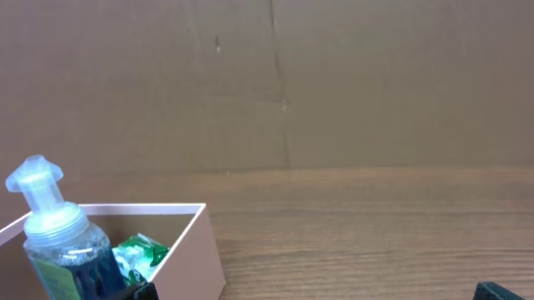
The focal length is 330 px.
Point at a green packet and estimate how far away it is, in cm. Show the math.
Location: (141, 253)
Opposite edges: (119, 267), (165, 246)
Size in the image = √((165 − 119)² + (267 − 246)²) = 51 px
Real size ≈ 4.3 cm
Depth = focal length × real size ÷ size in the image = 330 × 4.3 ÷ 51 = 27.8 cm
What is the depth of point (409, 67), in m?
0.53
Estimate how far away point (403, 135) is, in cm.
58.6
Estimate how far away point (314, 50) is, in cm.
53.5
